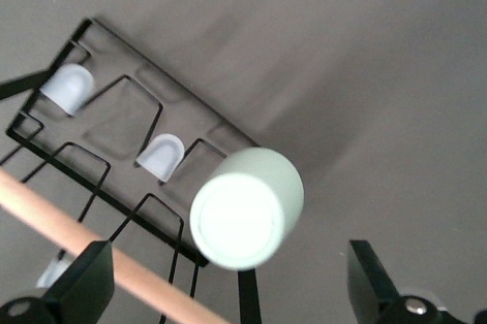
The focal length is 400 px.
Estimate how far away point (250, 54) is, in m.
0.367
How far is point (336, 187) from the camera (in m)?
0.403
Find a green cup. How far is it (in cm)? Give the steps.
Position in the image: (247, 207)
Edges: (208, 179), (285, 237)
Size in pixels = sqrt((285 - 208)**2 + (237 - 179)**2) = 96 px
Real size ~ 5.7 cm
Depth = focal length * real size / size in pixels = 400 * 5.7 / 96 = 23.8 cm
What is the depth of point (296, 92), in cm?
37.8
